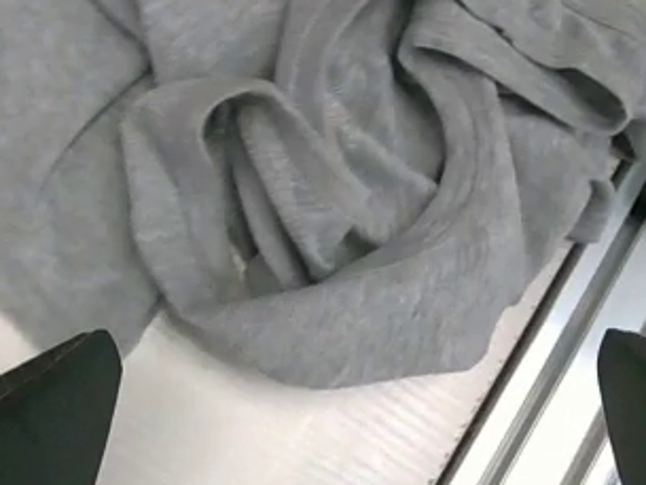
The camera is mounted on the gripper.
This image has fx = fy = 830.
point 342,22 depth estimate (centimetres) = 28.2
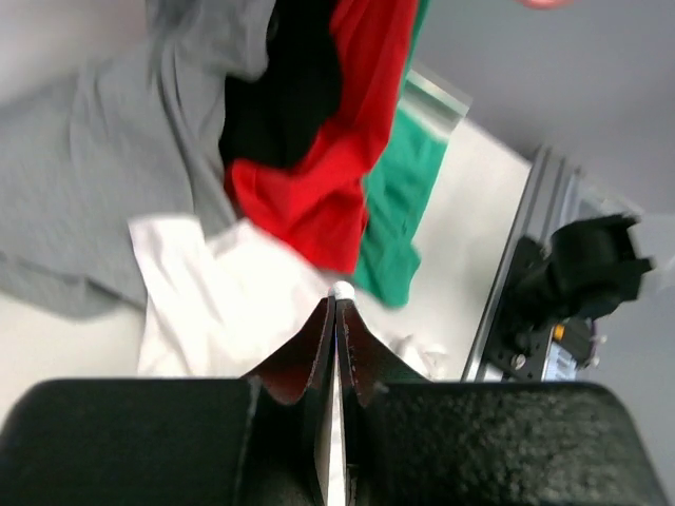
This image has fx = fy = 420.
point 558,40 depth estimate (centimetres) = 55.2
